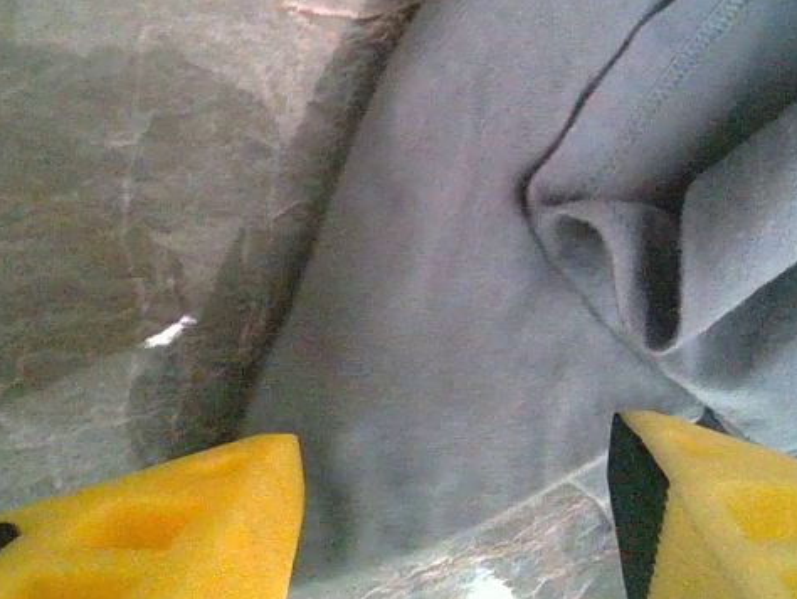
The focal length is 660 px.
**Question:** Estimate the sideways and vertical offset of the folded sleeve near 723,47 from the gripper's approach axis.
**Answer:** 6.3 cm right, then 3.7 cm up

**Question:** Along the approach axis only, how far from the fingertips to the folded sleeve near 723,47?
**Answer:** 8.8 cm

